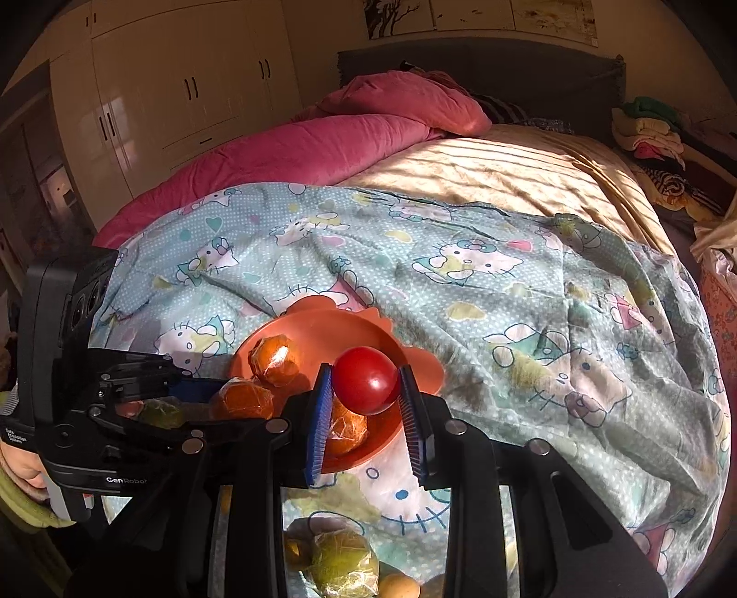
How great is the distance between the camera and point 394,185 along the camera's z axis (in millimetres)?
530

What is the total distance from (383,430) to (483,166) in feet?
2.09

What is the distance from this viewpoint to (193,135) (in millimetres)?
1714

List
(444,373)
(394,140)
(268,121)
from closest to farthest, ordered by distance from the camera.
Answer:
(444,373), (394,140), (268,121)

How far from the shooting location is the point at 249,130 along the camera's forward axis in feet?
6.84

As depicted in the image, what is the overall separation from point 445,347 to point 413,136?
0.78 m

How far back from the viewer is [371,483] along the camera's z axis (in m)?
0.15

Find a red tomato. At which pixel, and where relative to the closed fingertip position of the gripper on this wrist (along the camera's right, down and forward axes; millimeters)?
(366, 387), offset (-1, -4, -23)

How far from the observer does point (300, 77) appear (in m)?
2.11

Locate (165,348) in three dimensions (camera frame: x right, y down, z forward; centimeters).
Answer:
(-23.4, 5.3, 26.5)

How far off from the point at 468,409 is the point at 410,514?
0.249 ft

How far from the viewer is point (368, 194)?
46.9cm

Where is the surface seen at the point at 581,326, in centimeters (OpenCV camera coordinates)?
(19.4, 2.1, 20.0)

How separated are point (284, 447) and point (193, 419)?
0.631 ft

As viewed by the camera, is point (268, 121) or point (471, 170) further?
point (268, 121)

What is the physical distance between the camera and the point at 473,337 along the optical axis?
21.8 cm

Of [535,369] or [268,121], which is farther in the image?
[268,121]

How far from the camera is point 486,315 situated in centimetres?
24.0

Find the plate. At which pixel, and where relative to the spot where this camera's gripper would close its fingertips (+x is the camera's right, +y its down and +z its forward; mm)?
(323,329), offset (-40, -13, 123)
